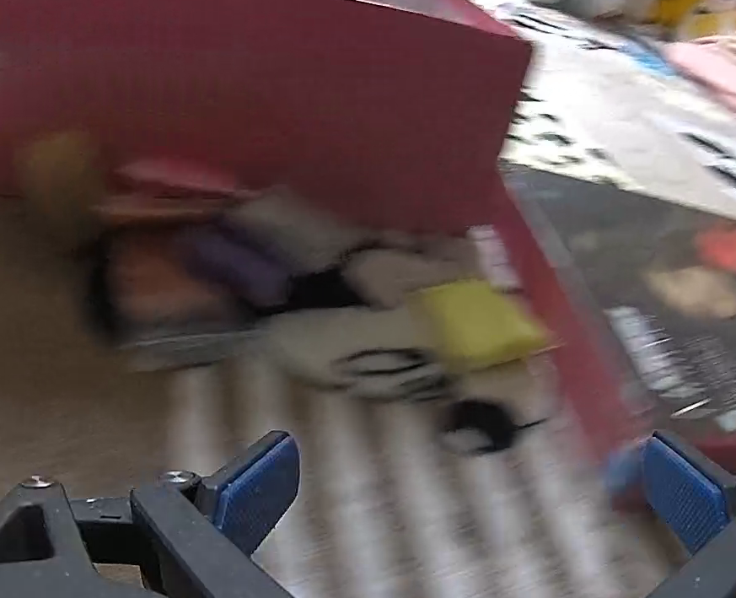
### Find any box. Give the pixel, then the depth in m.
<223, 64>, 0.24 m

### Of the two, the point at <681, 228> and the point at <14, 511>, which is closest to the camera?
The point at <14, 511>

